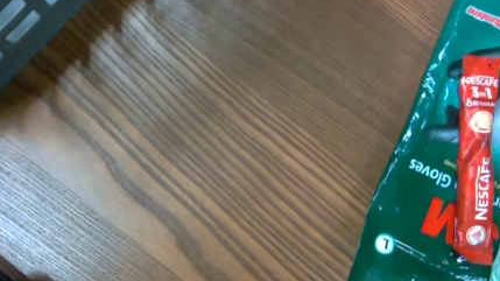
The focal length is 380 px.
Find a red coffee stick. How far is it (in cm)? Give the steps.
Position in the image: (480, 81)
Edge pixels: (472, 262), (481, 57)
Size in pixels = √((481 - 472)² + (262 - 57)²) = 205 px
Real size ≈ 15.4 cm
Depth = focal length · real size / size in pixels = 380 · 15.4 / 205 = 28.5 cm
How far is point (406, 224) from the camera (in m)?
0.282
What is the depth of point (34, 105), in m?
0.301
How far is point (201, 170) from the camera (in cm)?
30.0
